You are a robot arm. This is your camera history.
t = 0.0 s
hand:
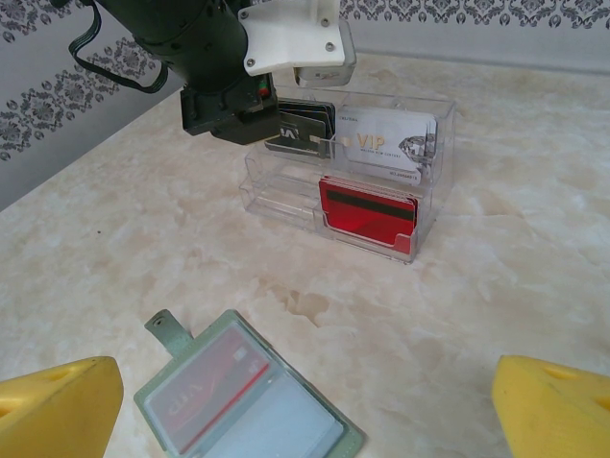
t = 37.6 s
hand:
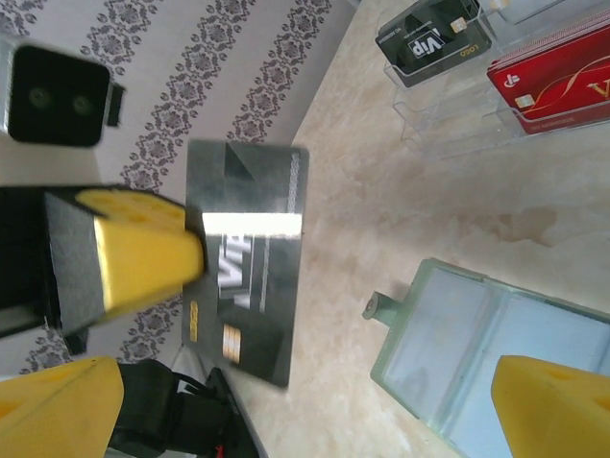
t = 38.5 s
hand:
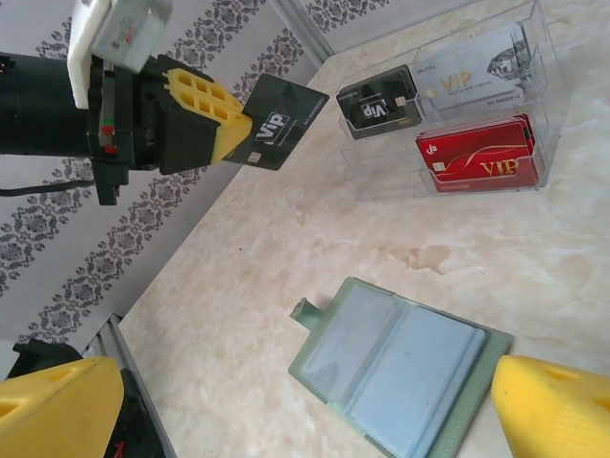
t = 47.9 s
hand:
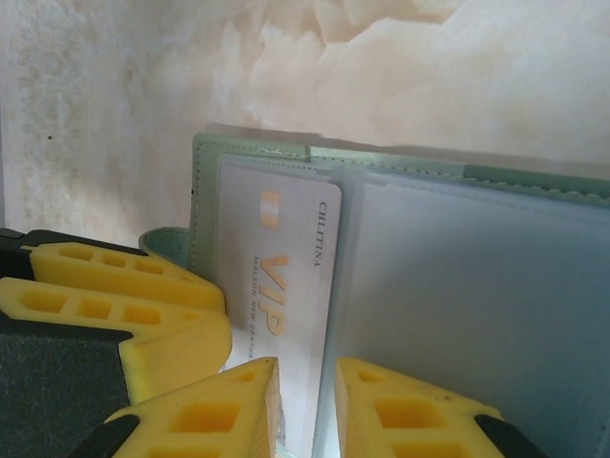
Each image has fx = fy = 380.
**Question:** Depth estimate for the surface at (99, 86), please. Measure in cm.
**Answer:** 22.4 cm

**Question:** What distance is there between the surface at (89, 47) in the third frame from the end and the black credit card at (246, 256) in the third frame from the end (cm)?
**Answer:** 65.0 cm

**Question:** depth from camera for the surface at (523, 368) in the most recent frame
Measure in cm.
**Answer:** 7.4 cm

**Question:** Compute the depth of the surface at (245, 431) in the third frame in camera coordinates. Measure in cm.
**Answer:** 33.2 cm

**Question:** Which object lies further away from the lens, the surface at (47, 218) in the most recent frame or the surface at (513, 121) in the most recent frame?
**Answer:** the surface at (47, 218) in the most recent frame

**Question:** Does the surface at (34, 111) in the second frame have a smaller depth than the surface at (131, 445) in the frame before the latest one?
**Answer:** yes

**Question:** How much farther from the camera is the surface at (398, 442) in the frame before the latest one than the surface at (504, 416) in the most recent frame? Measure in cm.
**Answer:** 15.9 cm

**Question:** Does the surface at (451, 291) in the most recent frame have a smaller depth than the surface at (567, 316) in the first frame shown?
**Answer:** yes

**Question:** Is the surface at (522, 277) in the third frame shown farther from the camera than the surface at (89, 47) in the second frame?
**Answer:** no

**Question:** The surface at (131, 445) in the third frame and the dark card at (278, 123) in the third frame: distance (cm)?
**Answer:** 38.1 cm

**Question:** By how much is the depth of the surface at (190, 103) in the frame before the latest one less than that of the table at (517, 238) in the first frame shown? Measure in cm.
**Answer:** 8.3 cm

